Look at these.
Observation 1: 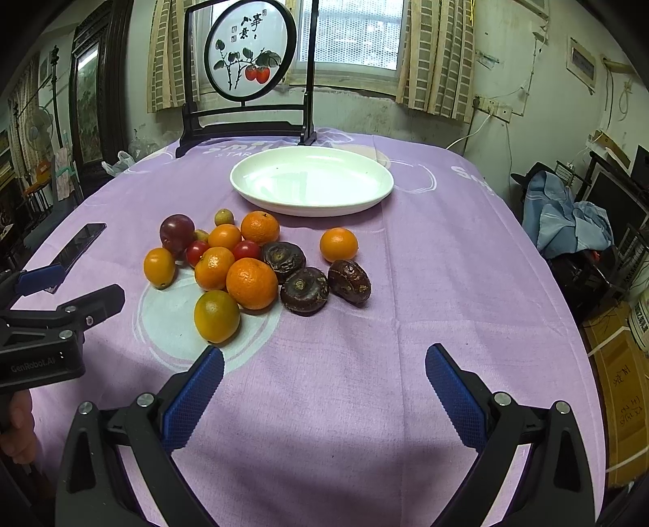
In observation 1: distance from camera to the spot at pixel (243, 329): 20.1 centimetres
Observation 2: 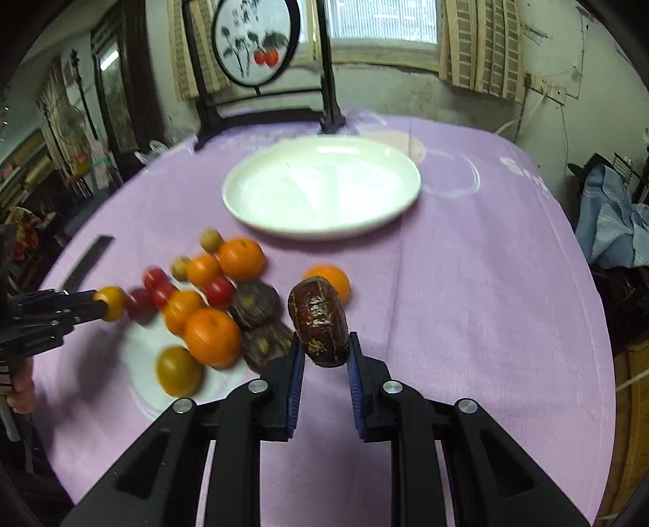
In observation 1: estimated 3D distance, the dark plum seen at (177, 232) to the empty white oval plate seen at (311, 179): 25.3 centimetres
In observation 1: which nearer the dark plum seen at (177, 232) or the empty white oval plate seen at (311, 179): the dark plum
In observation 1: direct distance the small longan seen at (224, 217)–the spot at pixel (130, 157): 122.3 centimetres
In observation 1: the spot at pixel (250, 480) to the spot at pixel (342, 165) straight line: 48.2 centimetres
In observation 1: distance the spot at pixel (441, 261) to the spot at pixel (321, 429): 22.3 centimetres
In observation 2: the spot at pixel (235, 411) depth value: 6.1 centimetres
